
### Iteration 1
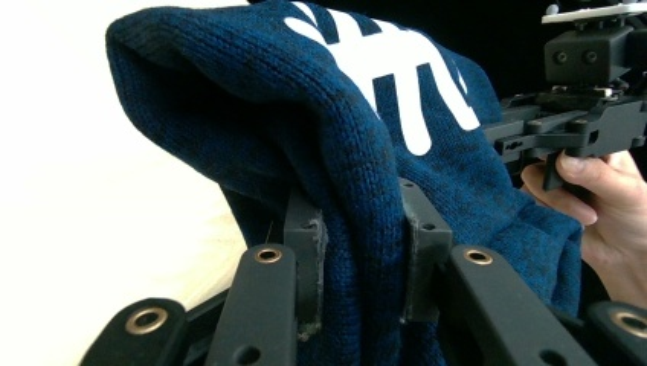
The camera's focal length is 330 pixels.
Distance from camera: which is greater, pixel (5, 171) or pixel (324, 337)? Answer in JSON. {"estimate": "pixel (5, 171)"}

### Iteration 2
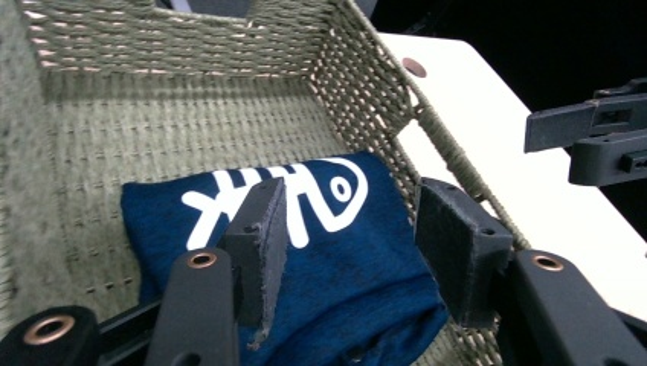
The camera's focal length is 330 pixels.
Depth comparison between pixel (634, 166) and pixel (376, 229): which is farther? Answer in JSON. {"estimate": "pixel (376, 229)"}
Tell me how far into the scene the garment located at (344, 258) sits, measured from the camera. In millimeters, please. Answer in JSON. {"estimate_mm": 229}
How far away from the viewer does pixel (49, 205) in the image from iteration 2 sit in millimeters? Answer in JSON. {"estimate_mm": 187}
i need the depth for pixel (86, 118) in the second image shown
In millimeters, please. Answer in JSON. {"estimate_mm": 264}
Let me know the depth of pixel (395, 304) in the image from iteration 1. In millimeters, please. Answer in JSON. {"estimate_mm": 81}
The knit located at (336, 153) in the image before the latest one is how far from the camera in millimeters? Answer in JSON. {"estimate_mm": 76}
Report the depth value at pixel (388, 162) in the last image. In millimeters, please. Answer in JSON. {"estimate_mm": 309}
